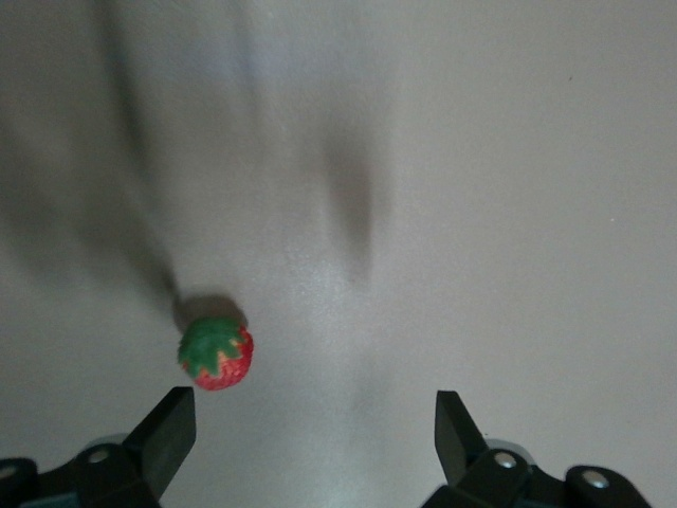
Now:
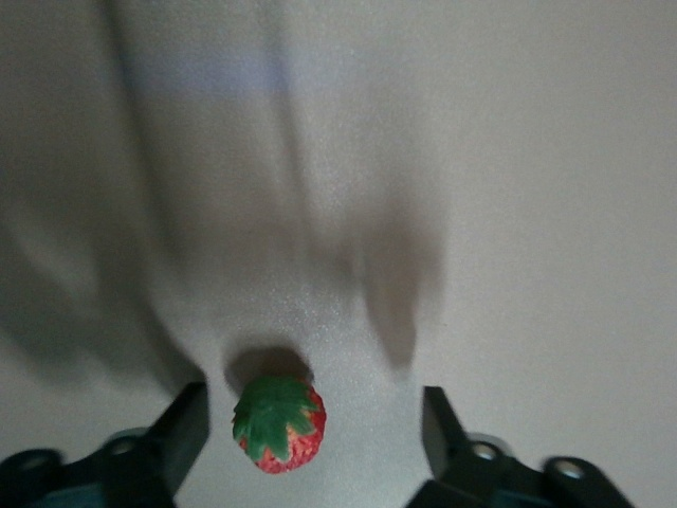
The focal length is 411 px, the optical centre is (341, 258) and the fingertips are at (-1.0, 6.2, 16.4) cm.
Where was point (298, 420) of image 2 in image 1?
[227, 347]
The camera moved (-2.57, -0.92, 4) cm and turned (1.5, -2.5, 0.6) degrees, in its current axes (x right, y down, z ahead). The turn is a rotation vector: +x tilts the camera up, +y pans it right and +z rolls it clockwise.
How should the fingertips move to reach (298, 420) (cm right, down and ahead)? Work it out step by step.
Match in image 1: (227, 347)
Lens distortion: small
Corrected for the turn = (227, 347) rotated by (-1.5, 2.5, -0.6) degrees = (246, 358)
Parallax in y = 358 - 420 = -62 px
Pixels from centre = 358 - 258 = 100 px
Depth = (focal length * move down - pixels from centre * move ahead) / parallax = (411 * (-0.92) - 100 * 4) / (-62) = (-378.12 - 400) / (-62) = -778.12 / (-62) = 12.6 cm
Right of the camera = (x - centre x) * depth / focal length = (298 - 341) * 12.6 / 411 = -1.3 cm
Down from the camera = (y - centre y) * depth / focal length = (420 - 258) * 12.6 / 411 = 5.0 cm
Offset = (right, down, depth) - fingertips = (-1.3, 5.0, 12.6) - (-1.0, 6.2, 16.4) = (-0.3, -1.2, -3.8) cm
If I closed now, would that point be between the fingertips? maybe
